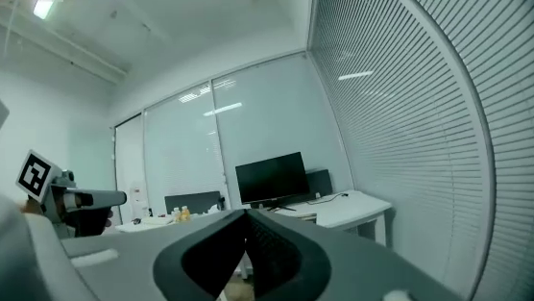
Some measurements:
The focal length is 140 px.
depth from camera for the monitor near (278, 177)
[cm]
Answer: 118.0 cm
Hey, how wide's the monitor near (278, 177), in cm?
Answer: 33.3 cm
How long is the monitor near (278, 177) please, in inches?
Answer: 23.1 in
